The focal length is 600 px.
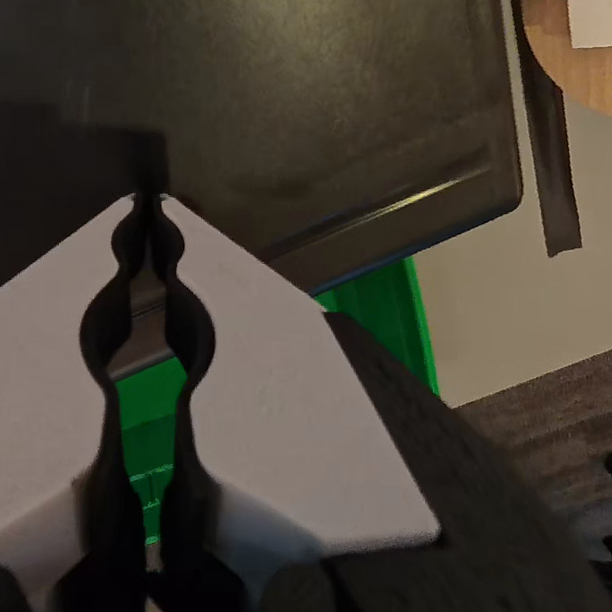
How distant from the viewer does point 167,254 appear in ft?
0.383

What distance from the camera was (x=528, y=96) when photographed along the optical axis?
0.418 metres

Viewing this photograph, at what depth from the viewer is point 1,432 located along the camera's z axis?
70mm

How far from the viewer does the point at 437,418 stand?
0.281ft

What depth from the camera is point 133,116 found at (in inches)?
5.16

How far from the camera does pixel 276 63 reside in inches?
5.33

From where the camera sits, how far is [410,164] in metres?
0.165
